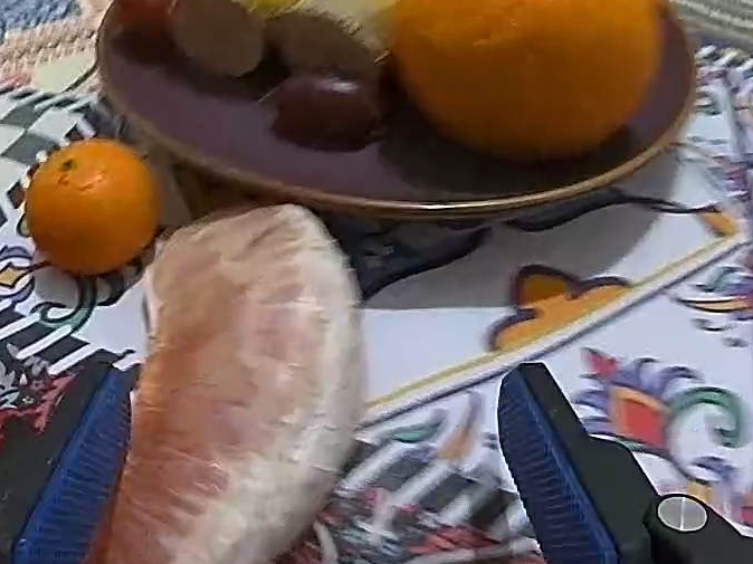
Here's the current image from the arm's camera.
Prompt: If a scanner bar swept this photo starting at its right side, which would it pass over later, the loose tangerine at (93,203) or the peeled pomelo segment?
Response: The loose tangerine.

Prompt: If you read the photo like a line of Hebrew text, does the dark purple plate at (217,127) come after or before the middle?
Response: After.

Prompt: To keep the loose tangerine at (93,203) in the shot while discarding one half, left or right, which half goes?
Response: Right.

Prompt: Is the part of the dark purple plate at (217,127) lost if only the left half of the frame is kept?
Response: No.

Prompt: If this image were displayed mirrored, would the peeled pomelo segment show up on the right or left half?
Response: Right.

